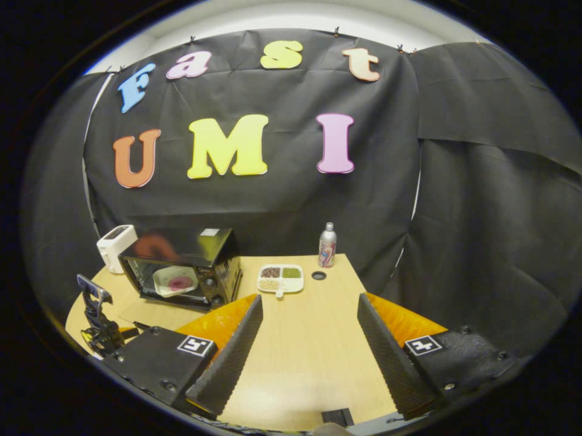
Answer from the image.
(1) the spot at (405, 114) vs the spot at (405, 269), which is further away
Solution: Checking the spot at (405, 114) against the spot at (405, 269), the farther from the camera turns out to be the spot at (405, 269).
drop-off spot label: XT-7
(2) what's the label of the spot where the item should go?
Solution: it should go to the spot labelled XT-7.
(3) Report the depth value at the wooden table at pixel (313, 338). No need to be exact.
Solution: The distance from the camera to the wooden table at pixel (313, 338) is 398mm.
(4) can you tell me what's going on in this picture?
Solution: a gripper with two dark jaws is held over a light wooden table with a microwave, a bottle and a divided tray on it, in front of a black curtain with colourful letters.
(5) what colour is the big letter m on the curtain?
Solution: bright yellow
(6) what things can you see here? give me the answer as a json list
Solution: ["table", "microwave", "bottle", "divided tray", "foam letters", "black curtain", "gripper jaws"]
(7) How far does the spot at (239, 112) lie from the point of view of this shot? No need to be exact.
Solution: The camera sees the spot at (239, 112) at a depth of 700mm.
